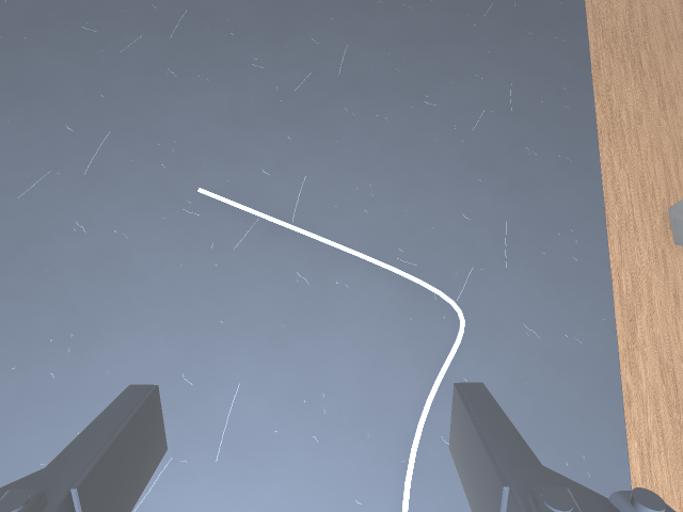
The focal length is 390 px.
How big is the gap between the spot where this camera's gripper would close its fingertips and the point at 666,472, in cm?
139.9

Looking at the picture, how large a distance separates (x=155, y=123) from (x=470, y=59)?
42.3 cm

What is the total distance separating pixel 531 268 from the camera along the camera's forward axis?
1.347 feet

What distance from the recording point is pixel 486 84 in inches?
20.66

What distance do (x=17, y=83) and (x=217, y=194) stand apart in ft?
0.952

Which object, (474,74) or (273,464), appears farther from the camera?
(474,74)

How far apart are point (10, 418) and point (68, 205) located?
20.3 cm

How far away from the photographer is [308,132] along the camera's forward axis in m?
0.466

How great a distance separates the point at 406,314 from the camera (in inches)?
14.91

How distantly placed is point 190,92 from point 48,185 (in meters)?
0.189

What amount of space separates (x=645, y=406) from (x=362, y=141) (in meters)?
1.210

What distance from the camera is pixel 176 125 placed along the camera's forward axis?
45.6cm

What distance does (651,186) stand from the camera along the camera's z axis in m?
1.474

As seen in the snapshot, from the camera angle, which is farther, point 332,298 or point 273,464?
point 332,298

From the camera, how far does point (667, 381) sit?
1.158 m

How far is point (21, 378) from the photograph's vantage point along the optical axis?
32.9 cm

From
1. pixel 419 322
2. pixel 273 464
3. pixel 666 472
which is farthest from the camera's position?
pixel 666 472

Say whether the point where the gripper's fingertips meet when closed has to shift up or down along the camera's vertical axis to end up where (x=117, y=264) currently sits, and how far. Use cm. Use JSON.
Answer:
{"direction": "up", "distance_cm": 3.6}

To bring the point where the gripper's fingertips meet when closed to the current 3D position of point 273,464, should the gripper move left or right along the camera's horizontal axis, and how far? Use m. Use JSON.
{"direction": "left", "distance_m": 0.045}

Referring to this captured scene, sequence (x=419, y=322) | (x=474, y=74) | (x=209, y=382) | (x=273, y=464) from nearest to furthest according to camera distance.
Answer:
(x=273, y=464)
(x=209, y=382)
(x=419, y=322)
(x=474, y=74)

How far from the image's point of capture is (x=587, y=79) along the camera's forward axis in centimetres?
54.5

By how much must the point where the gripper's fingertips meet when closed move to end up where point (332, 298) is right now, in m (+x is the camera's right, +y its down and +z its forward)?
(0.001, -0.003, 0.274)

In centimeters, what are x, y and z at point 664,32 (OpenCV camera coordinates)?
(156.2, -108.2, 189.5)

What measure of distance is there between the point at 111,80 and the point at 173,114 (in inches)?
3.78

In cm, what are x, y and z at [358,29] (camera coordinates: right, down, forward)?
(2.3, -32.1, 55.4)

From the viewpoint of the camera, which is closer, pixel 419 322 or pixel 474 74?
pixel 419 322

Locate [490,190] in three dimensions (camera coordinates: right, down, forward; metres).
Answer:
(0.171, -0.075, 0.450)
